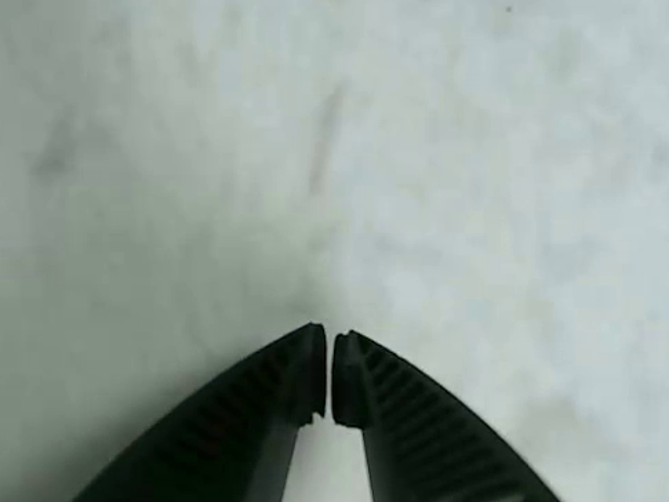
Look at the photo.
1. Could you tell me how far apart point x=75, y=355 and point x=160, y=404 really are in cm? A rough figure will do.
2 centimeters
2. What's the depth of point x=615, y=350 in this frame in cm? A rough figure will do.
14 centimeters
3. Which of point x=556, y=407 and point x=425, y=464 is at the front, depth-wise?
point x=425, y=464
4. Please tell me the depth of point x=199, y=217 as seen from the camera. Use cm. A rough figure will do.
14 centimeters
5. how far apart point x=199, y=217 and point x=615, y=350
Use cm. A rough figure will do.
10 centimeters
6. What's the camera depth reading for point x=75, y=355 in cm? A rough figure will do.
14 centimeters
